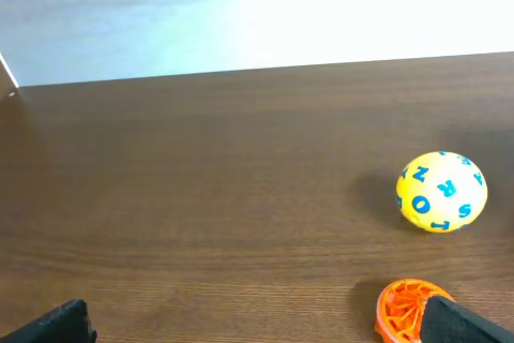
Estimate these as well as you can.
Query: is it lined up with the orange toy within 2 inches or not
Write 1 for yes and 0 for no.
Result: 0
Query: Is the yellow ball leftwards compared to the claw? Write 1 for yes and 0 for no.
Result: 0
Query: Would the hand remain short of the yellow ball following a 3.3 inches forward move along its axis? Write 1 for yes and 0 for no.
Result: 1
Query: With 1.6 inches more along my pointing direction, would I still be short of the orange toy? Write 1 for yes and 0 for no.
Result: 1
